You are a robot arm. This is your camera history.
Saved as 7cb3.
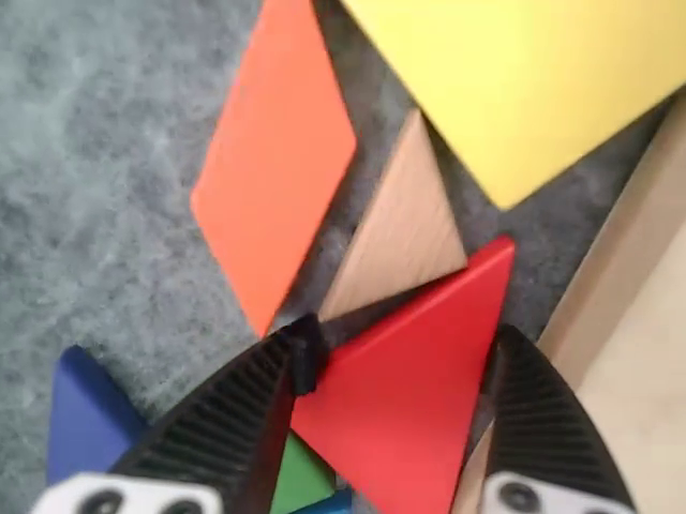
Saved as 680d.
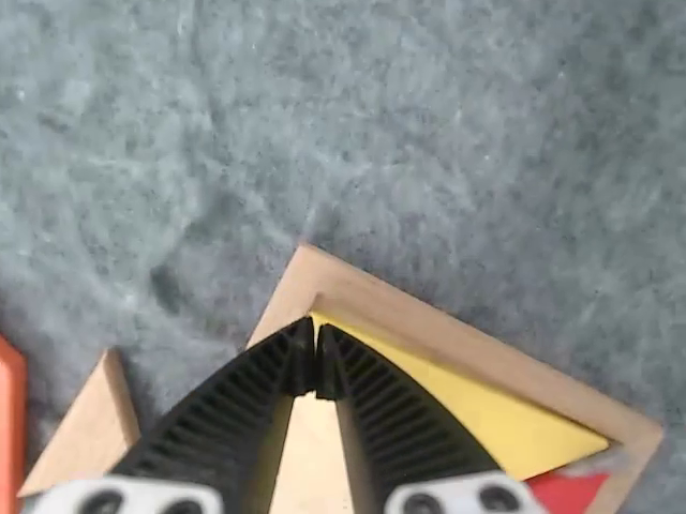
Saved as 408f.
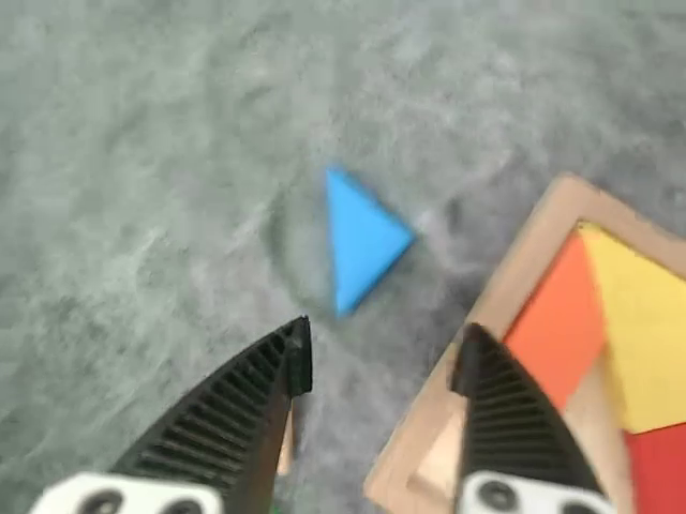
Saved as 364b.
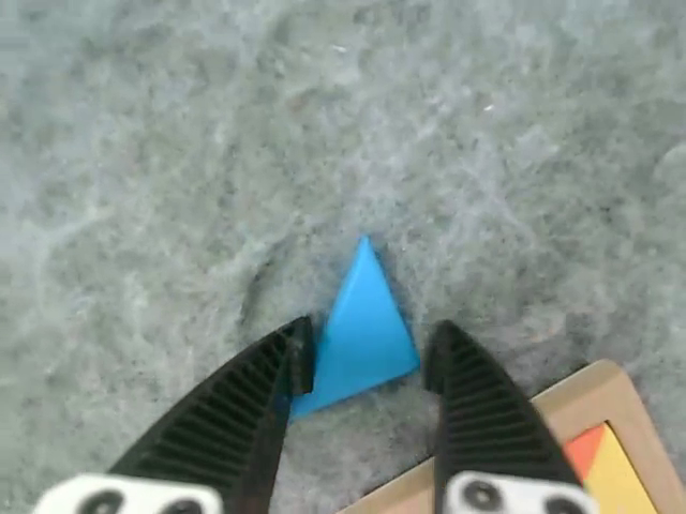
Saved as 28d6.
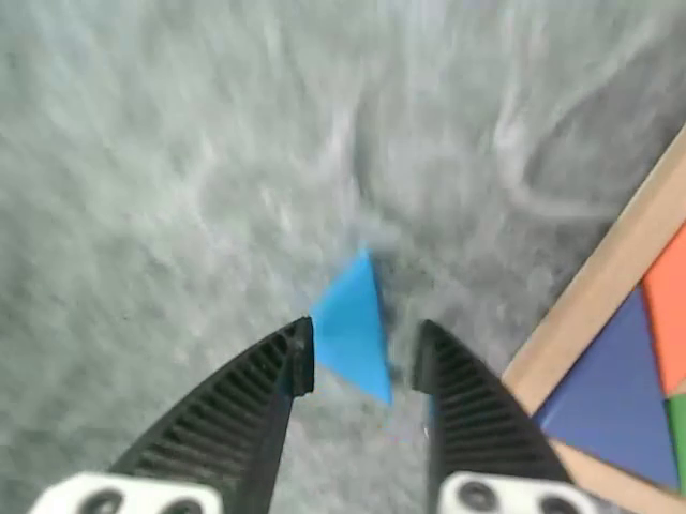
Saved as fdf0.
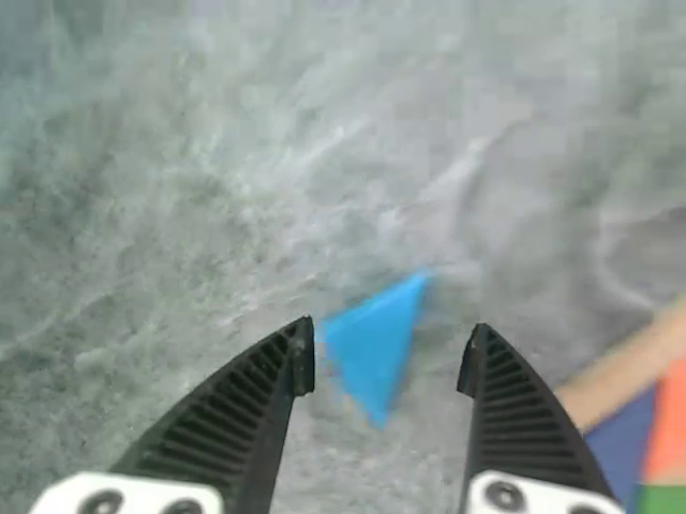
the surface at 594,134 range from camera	13.0 centimetres
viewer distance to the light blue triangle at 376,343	14.4 centimetres
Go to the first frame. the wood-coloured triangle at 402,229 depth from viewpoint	10.3 centimetres
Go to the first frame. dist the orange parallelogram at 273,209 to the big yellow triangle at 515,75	5.3 centimetres
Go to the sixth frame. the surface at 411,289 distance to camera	14.0 centimetres
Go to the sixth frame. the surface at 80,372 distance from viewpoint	14.7 centimetres
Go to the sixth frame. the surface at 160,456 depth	8.1 centimetres
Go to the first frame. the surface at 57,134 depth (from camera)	10.5 centimetres
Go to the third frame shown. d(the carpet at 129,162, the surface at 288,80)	5.9 centimetres
